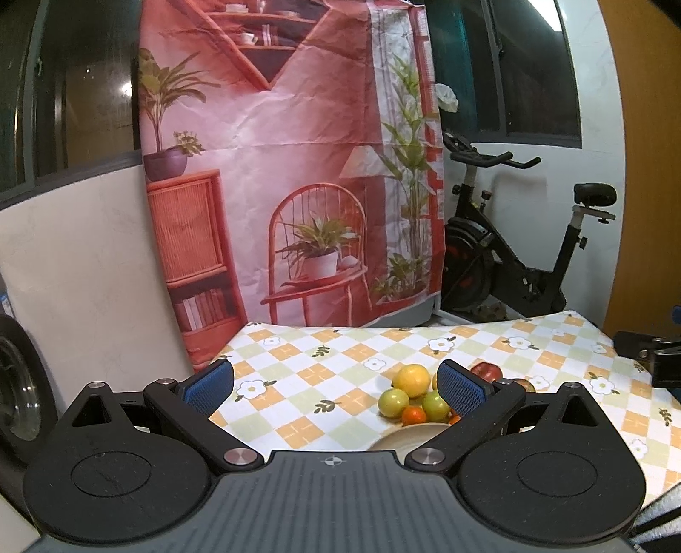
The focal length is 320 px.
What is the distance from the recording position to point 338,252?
1.157 m

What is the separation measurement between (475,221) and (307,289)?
2.999ft

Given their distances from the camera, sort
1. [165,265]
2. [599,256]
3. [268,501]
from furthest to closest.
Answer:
[599,256], [165,265], [268,501]

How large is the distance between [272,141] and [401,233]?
26.70 inches

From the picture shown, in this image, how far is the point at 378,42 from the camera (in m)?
0.992

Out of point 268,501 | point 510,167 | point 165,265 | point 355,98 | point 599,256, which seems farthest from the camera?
point 510,167

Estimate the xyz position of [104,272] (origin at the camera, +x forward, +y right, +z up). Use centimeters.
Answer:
(93.1, -82.1, 5.5)

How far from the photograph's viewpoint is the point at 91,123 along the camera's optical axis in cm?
82.0

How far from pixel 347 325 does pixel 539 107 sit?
1519 mm

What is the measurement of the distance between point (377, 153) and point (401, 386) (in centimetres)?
94.6

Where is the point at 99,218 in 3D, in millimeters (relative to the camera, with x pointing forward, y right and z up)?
(875, -818, 242)

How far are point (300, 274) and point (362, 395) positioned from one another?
24.88 inches

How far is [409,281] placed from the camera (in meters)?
1.428

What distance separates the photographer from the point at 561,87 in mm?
1050

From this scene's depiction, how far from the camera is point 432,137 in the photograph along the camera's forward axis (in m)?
1.293

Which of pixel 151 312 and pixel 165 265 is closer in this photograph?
pixel 165 265

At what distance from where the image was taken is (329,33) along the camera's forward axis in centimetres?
86.4

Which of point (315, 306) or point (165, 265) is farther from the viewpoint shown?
point (315, 306)

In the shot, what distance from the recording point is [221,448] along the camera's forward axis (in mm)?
63

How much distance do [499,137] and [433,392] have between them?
1.682m

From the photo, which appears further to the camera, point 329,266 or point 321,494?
point 329,266

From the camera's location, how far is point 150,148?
0.691 m

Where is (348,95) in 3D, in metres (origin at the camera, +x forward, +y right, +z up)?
(0.995, 0.054, 0.688)
